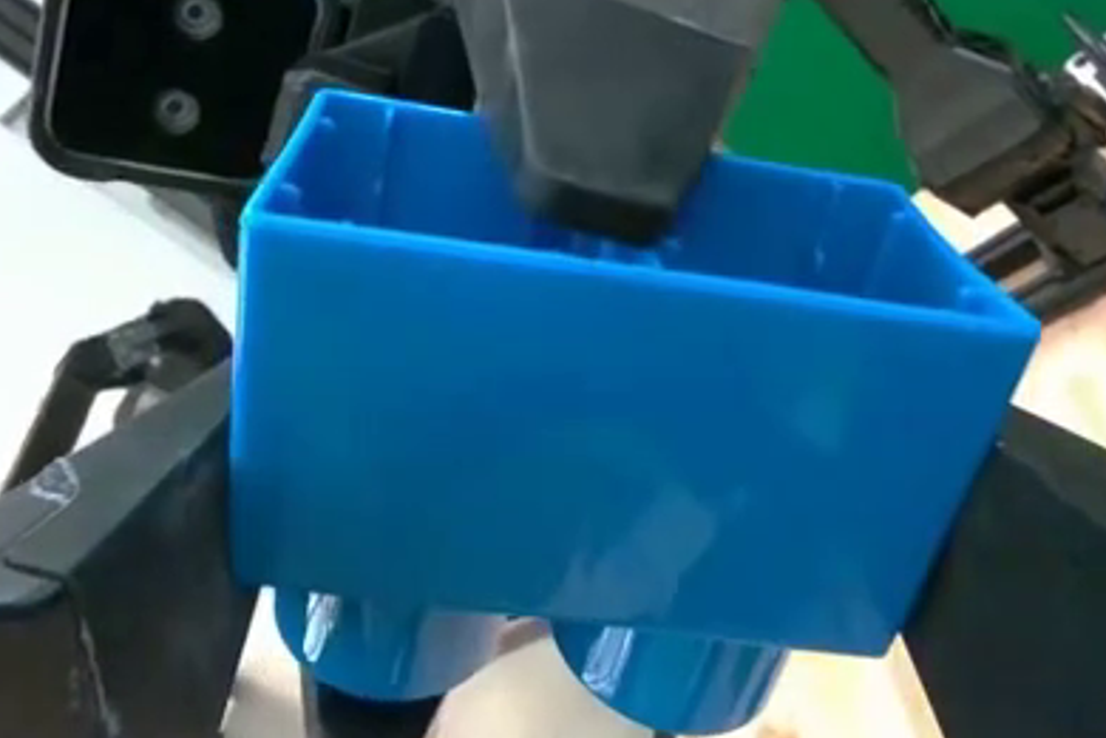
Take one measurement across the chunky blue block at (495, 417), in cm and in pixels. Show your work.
True size ≈ 6.4 cm
Opposite edges: (236, 374), (960, 494)
Apparent size = √((960 − 236)² + (494 − 374)²) = 734 px
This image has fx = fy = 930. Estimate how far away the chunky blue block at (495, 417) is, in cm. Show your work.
Depth = focal length × true size / apparent size = 930 × 6.4 / 734 = 8.1 cm
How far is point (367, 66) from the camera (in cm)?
16.0
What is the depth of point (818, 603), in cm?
8.5
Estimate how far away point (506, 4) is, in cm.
9.3
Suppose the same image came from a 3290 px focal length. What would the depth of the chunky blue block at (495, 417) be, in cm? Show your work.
Depth = focal length × true size / apparent size = 3290 × 6.4 / 734 = 28.7 cm
